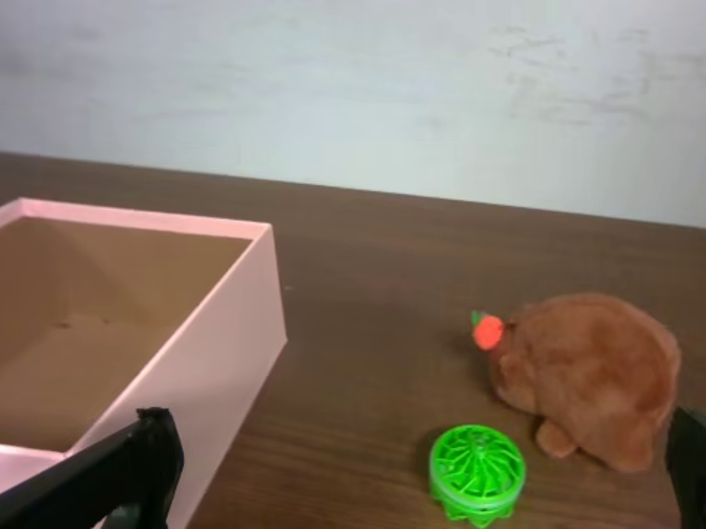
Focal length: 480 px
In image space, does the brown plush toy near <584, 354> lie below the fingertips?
No.
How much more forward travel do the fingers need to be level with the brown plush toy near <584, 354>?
Something like 0.154m.
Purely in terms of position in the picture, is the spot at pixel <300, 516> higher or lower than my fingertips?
In the picture, the spot at pixel <300, 516> appears lower than the fingertips.
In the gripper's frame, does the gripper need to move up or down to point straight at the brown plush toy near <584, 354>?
The gripper should go down.
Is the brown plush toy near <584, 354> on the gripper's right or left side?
Hmm, right.
